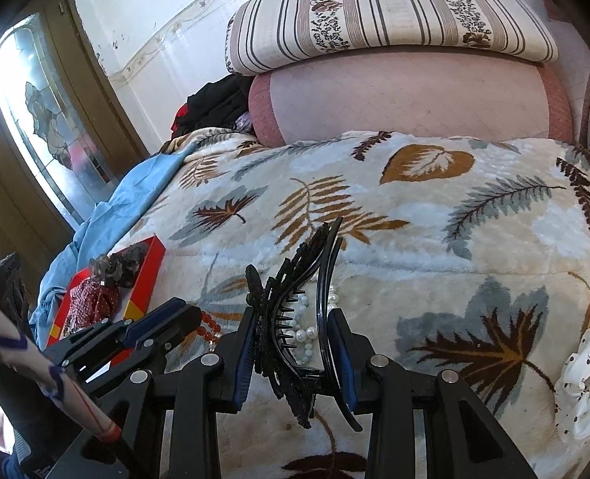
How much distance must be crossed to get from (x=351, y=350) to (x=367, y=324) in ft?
0.36

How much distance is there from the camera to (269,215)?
315mm

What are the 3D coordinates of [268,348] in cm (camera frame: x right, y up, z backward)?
(-1.1, -4.7, -9.5)

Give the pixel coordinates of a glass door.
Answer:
(40,111)

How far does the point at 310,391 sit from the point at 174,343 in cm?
9.8

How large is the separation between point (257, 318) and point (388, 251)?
0.16 meters

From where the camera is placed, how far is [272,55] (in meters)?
0.39

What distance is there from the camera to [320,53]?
0.37 m

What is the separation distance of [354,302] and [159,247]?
291mm

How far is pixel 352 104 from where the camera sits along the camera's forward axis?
42.6 cm

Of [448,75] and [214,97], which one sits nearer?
[448,75]

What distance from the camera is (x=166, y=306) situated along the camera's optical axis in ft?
0.50

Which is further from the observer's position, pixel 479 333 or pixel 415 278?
pixel 415 278

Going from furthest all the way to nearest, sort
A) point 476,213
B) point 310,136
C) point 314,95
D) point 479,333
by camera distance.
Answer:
point 310,136 > point 314,95 > point 476,213 > point 479,333

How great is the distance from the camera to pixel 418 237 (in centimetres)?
21.5

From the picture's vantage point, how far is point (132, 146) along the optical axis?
1.02 meters

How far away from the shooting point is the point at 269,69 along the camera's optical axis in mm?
450

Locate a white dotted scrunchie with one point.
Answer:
[582,377]

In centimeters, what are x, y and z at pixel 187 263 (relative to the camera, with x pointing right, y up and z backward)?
(-14.3, -3.1, -29.6)
